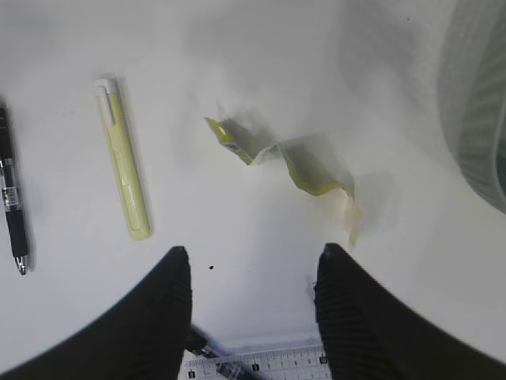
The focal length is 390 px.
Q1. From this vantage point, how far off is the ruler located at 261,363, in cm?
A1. 28.8 cm

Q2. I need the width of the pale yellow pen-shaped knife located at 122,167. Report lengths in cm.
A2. 1.8 cm

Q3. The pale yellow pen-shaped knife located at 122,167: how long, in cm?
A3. 13.1 cm

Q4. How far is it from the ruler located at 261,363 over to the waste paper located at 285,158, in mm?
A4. 152 mm

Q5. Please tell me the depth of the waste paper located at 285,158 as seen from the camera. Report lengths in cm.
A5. 28.1 cm

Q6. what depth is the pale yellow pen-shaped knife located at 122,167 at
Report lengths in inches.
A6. 12.1 in

